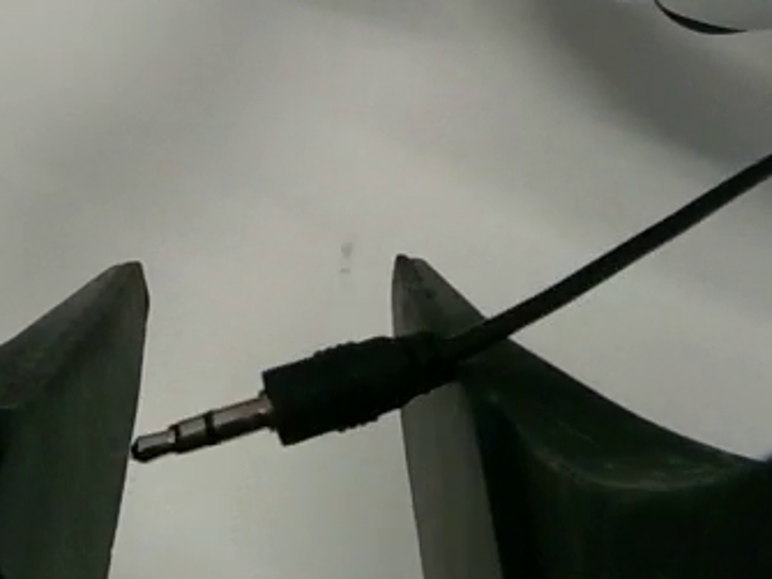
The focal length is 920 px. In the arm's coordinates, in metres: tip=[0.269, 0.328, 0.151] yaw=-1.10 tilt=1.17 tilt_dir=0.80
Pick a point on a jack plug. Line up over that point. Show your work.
Jack plug: at (330, 397)
Going straight down, the gripper lands at: (554, 299)
Gap right in the image ~ 0.028 m, ignoring height (the point only appears left of the landing spot because of the viewpoint)
Gap up in the image ~ -0.015 m
Image right, in the arm's axes = (cos(yaw), sin(yaw)) = (cos(-1.10), sin(-1.10)) = (0.454, -0.891)
Image up, in the arm's axes = (-sin(yaw), cos(yaw)) = (0.891, 0.454)
Move = gap right * image right + gap up * image up = 0.028 * (0.454, -0.891) + (-0.015) * (0.891, 0.454) = (-0.001, -0.032) m
Target = tip + move = (0.269, 0.328) + (-0.001, -0.032) = (0.268, 0.296) m
Length of the move = sqrt((-0.001)**2 + (-0.032)**2) = 0.032 m
Already lined up (within 0.02 m)? 0.032 >= 0.02, so no
